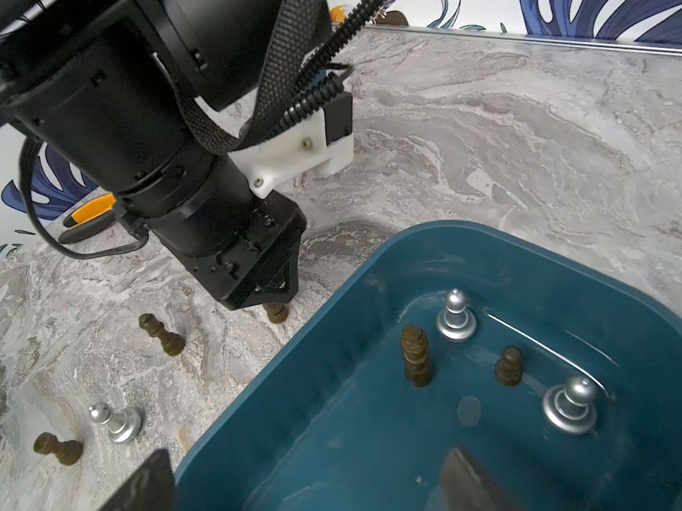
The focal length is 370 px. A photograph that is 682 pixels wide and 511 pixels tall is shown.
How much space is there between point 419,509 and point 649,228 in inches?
9.61

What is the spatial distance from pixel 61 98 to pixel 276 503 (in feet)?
0.724

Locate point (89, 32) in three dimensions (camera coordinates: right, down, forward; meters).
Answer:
(-0.086, -0.071, 0.118)

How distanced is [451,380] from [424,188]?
18.1 cm

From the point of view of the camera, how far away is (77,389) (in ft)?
0.989

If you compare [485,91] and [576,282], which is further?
[485,91]

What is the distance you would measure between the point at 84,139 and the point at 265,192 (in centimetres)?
9.1

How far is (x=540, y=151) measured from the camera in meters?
0.356

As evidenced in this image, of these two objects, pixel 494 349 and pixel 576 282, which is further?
pixel 494 349

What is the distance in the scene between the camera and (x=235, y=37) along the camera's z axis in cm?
12.9

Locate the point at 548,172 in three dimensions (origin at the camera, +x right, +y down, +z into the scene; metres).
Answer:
(0.179, -0.068, 0.337)

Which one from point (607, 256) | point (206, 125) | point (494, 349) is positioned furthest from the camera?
point (607, 256)

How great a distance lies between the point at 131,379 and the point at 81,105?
244mm

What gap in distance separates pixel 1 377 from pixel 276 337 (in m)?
0.288

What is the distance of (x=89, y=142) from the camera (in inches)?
5.19

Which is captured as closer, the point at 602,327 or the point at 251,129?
the point at 251,129

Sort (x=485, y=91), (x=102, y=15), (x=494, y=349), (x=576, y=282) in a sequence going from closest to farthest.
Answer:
1. (x=102, y=15)
2. (x=576, y=282)
3. (x=494, y=349)
4. (x=485, y=91)

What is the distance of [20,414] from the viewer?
0.984 ft

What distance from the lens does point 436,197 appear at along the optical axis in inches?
13.76

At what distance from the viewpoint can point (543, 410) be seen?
216 mm

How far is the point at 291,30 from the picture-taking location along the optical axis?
4.70 inches

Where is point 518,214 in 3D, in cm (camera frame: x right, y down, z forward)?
(14.5, -3.2, 31.6)

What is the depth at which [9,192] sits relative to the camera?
1.660ft
